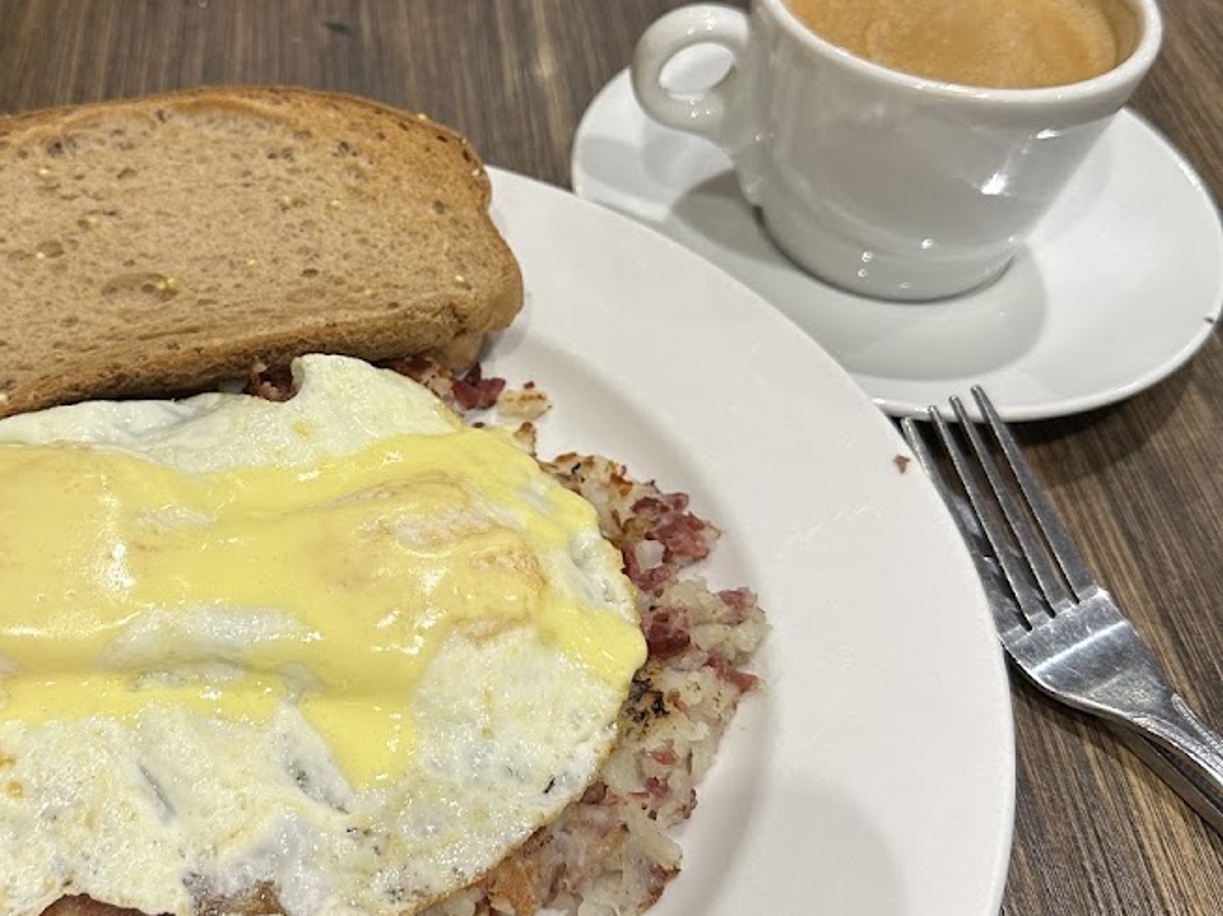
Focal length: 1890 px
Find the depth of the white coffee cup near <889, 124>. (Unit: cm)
That's 39.6 centimetres.

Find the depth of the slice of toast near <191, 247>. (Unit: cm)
43.0 centimetres, roughly.

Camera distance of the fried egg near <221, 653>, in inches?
The depth is 13.0 inches.

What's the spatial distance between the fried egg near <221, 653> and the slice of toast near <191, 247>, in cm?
My estimate is 12.9 centimetres.

